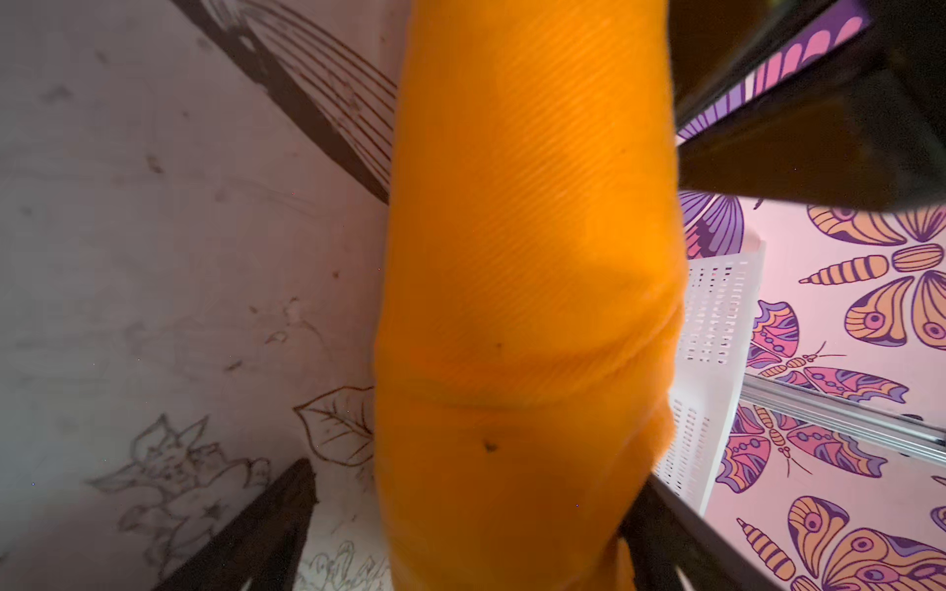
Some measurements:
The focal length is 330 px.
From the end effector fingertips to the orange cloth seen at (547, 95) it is 3.6 inches.
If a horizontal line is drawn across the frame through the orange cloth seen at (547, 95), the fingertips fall below it.
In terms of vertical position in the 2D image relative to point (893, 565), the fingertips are further up.
